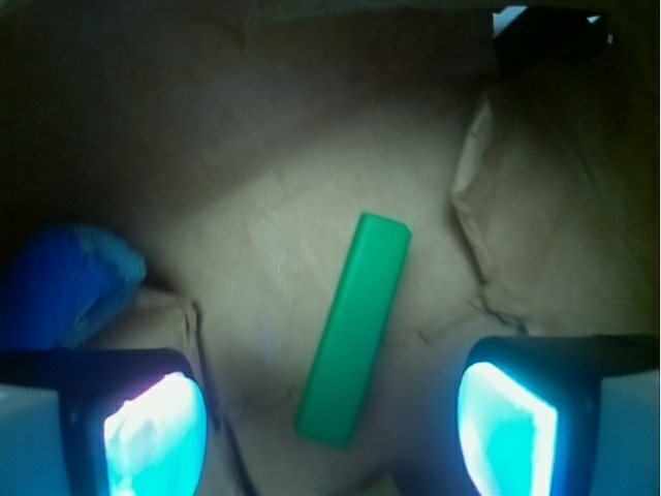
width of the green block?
1.5 cm
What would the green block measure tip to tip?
6.1 cm
